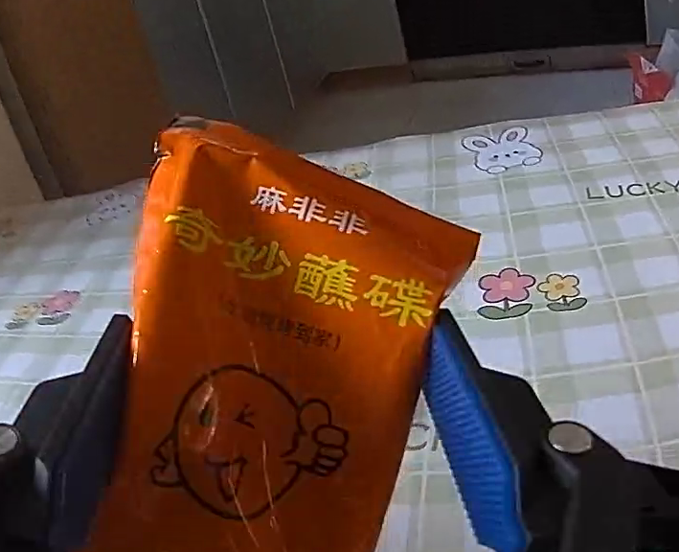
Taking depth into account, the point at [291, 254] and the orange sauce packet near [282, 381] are 2.5 centimeters apart.
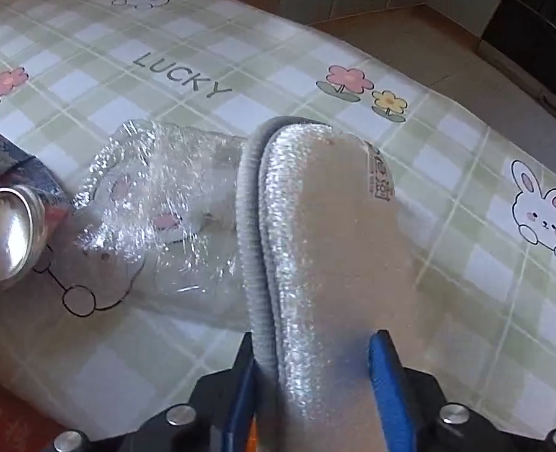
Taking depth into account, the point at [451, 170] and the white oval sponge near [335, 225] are 18.3 centimeters apart.
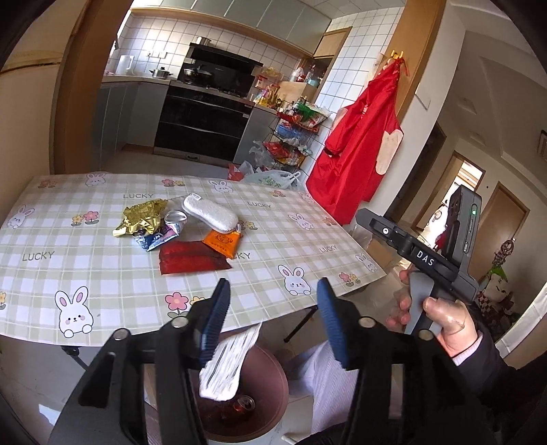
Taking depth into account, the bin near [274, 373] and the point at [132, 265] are 38.0 centimeters apart.
